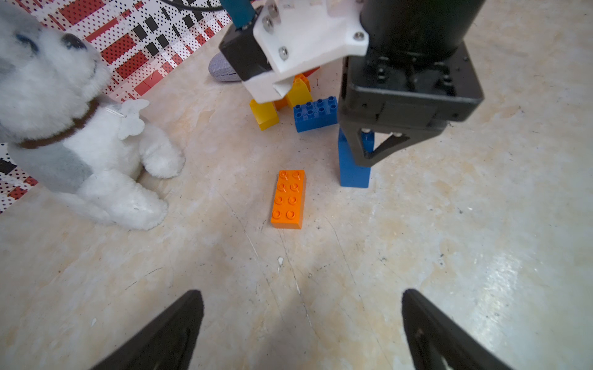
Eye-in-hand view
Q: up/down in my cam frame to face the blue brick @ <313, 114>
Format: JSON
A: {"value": "up"}
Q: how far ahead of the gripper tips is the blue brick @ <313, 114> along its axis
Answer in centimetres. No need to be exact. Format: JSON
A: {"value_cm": 24}
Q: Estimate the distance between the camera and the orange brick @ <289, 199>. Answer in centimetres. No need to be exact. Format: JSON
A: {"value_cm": 23}
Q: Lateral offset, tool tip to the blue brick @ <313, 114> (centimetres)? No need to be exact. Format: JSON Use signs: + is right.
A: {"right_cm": 2}
